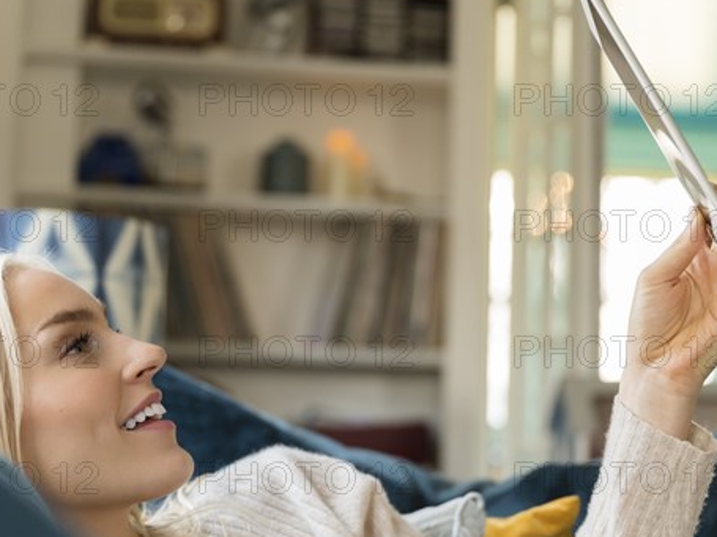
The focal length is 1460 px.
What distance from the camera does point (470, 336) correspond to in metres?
3.77

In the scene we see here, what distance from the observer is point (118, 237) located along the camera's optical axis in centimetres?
227

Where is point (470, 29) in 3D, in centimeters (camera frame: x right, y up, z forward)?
(29, 63, 382)

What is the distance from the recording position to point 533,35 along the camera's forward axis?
156 inches

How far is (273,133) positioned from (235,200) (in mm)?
316

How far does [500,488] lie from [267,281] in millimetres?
2262

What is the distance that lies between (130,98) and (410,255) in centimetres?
86

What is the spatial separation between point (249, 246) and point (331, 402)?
471 mm

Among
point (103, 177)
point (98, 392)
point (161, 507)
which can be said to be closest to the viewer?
point (98, 392)

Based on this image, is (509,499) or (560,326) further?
(560,326)

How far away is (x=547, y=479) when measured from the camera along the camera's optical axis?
1650 mm

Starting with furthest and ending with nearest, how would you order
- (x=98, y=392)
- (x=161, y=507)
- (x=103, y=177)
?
(x=103, y=177)
(x=161, y=507)
(x=98, y=392)

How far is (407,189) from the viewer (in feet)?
13.0

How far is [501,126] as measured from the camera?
165 inches

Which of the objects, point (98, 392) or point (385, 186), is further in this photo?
point (385, 186)

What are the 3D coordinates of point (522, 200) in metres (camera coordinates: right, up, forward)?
(0.46, 0.19, 4.06)

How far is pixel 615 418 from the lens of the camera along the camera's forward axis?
4.12 ft

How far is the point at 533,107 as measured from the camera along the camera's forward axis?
3.91 metres

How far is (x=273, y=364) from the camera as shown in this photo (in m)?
3.81

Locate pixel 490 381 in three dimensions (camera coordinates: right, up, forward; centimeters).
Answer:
(37, -31, 406)

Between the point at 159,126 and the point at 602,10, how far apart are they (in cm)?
282

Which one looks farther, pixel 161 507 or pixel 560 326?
pixel 560 326

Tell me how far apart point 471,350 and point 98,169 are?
106 centimetres
